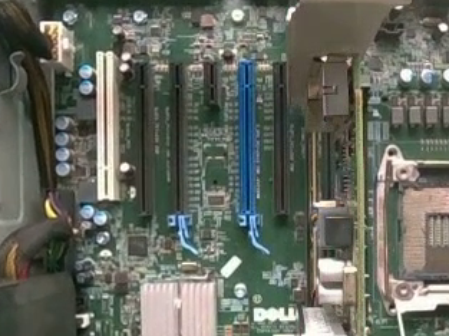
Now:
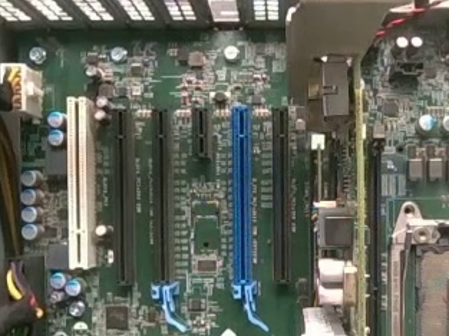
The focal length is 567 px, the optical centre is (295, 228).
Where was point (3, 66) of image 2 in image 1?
[43, 24]
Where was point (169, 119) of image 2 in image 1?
[184, 73]
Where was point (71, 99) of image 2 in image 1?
[99, 53]
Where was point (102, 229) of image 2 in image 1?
[126, 166]
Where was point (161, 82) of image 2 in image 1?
[176, 41]
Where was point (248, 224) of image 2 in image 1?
[252, 164]
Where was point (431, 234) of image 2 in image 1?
[411, 173]
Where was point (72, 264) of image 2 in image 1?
[100, 196]
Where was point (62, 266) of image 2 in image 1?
[91, 199]
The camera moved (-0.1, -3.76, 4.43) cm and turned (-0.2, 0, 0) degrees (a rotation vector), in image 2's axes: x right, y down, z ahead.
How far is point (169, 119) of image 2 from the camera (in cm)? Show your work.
In image 1: (184, 73)
Lens distortion: small
Corrected for the turn = (184, 73) rotated by (0.2, 0, 0) degrees = (184, 71)
Parallax in y = 71 − 119 = -48 px
Pixels from centre = 71 − 228 = -157 px
Depth = (focal length × move down − pixels from centre × move ahead) / parallax = (567 × (-3.76) − (-157) × 4.43) / (-48) = (-2131.92 − (-695.51)) / (-48) = -1436.41 / (-48) = 29.9 cm
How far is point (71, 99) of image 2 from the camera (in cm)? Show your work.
In image 1: (99, 53)
Lens distortion: small
Corrected for the turn = (99, 53) rotated by (0.2, 0, 0) degrees = (99, 51)
Parallax in y = 51 − 99 = -48 px
Pixels from centre = 51 − 228 = -177 px
Depth = (focal length × move down − pixels from centre × move ahead) / parallax = (567 × (-3.76) − (-177) × 4.43) / (-48) = (-2131.92 − (-784.11)) / (-48) = -1347.81 / (-48) = 28.1 cm
